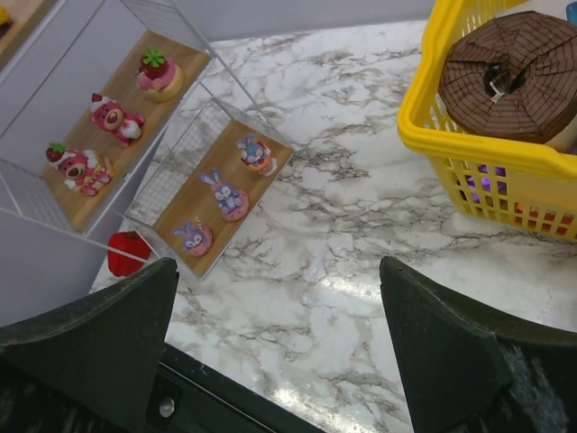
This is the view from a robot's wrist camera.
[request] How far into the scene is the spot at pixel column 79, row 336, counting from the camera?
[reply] 8.0 centimeters.
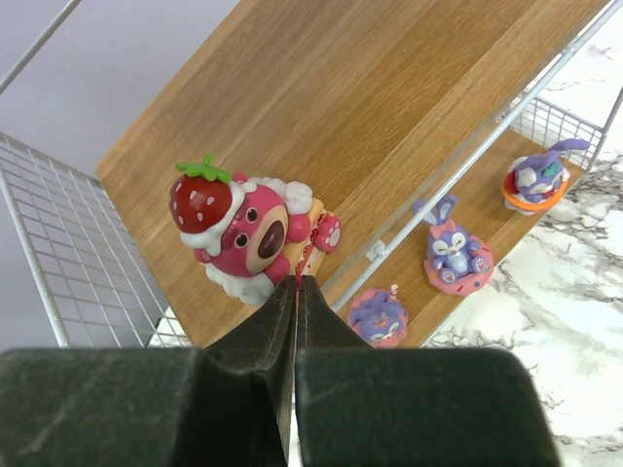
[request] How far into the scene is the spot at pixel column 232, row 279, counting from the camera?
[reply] 14.8 centimeters.
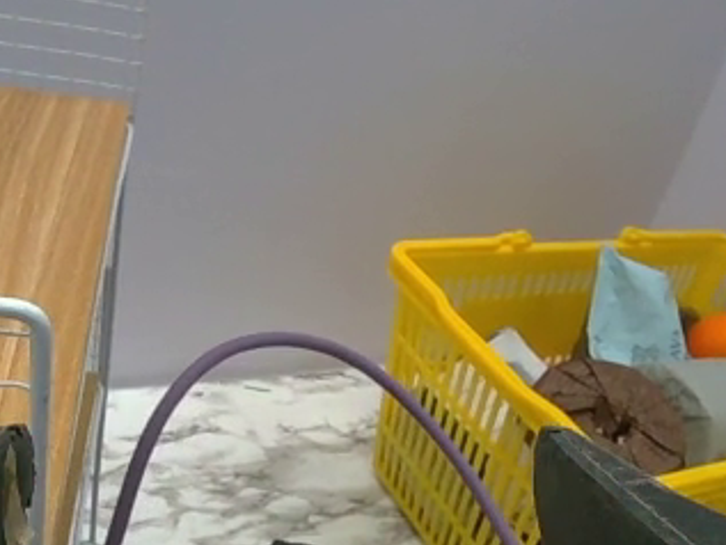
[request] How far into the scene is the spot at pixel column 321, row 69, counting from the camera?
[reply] 83.6 centimeters.
